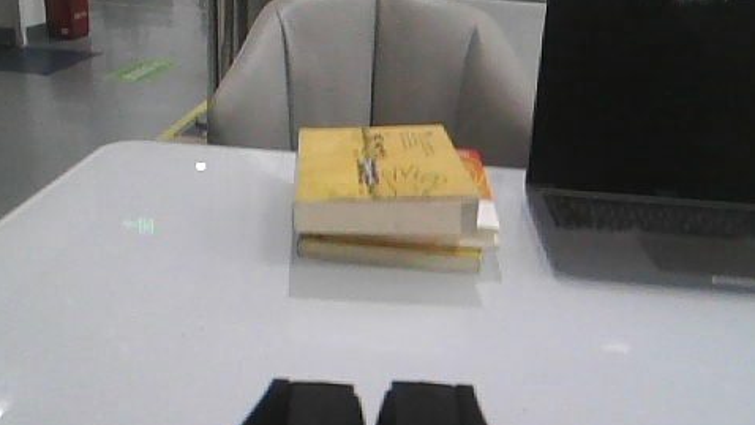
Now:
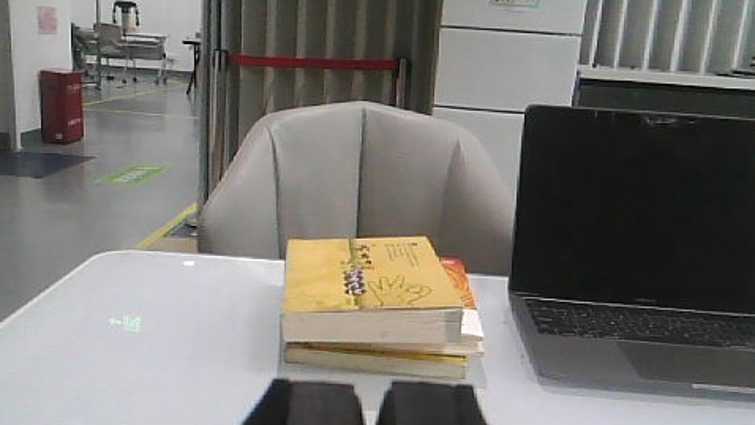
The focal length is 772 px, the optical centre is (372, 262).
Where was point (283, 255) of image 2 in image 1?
[295, 144]
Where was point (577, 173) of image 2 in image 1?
[601, 58]
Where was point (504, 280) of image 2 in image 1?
[522, 173]
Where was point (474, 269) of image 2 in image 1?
[491, 161]
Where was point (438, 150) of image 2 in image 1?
[455, 35]
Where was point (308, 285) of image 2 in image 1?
[321, 174]
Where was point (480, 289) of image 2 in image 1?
[497, 182]
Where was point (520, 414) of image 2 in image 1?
[535, 306]
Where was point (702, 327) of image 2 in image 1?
[724, 220]
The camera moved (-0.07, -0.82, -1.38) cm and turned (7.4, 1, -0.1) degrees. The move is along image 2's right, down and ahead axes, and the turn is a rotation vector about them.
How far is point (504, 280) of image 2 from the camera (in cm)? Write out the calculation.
Same point in image 1: (522, 173)
Lens distortion: small
Corrected for the turn = (522, 173) rotated by (-7.4, -1, 0.1) degrees = (507, 273)
Parallax in y = 273 − 280 = -7 px, too small to triangulate
Depth ≈ 90.3 cm
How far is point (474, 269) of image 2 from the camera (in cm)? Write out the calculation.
Same point in image 1: (491, 161)
Lens distortion: small
Corrected for the turn = (491, 161) rotated by (-7.4, -1, 0.1) degrees = (476, 262)
Parallax in y = 262 − 269 = -7 px, too small to triangulate
Depth ≈ 113.2 cm
